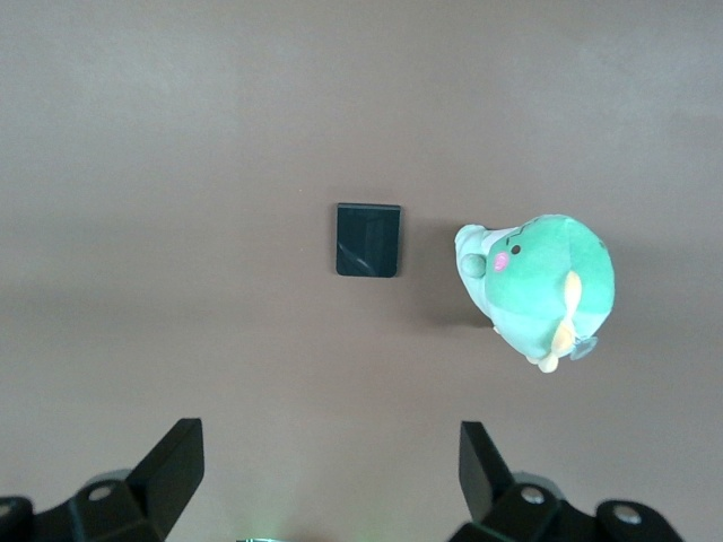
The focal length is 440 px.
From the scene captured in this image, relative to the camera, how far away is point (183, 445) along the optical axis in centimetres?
13.4

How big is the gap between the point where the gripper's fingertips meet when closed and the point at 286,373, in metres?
0.422

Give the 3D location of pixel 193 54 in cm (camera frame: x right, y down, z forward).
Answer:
(-18.3, -23.4, 46.5)

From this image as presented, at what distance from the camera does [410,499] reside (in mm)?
621

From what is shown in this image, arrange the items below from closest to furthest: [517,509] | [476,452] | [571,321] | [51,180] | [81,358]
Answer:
[517,509] → [476,452] → [571,321] → [51,180] → [81,358]

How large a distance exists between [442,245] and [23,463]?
66.8 centimetres

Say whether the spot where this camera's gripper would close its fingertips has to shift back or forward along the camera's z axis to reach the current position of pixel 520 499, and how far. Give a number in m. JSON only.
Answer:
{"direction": "back", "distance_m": 0.061}

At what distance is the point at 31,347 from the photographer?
57.2 cm

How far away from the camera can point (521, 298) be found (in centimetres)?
35.4

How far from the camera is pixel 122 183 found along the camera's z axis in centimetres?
50.7

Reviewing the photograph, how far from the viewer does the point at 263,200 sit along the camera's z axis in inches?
19.98

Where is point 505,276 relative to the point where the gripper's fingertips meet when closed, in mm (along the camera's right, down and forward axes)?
(128, -57, 198)

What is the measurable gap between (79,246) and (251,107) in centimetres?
27.4

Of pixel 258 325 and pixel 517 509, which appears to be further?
pixel 258 325

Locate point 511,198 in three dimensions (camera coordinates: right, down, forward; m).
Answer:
(0.167, -0.085, 0.497)

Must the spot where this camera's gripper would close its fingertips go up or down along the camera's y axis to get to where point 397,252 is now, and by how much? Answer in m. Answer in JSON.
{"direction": "up", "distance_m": 0.084}

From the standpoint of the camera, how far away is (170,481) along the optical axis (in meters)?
0.124

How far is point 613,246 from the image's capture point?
0.508m

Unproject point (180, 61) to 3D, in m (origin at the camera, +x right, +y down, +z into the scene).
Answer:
(-0.199, -0.228, 0.468)

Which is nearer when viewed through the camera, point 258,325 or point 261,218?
point 261,218

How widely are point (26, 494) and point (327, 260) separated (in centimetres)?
57.8

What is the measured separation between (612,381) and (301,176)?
0.468 m

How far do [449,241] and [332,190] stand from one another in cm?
14.8

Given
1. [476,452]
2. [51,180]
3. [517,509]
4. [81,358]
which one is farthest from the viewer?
[81,358]

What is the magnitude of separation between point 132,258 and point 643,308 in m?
0.627

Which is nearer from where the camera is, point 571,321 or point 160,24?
point 571,321

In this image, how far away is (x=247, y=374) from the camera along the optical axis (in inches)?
22.53
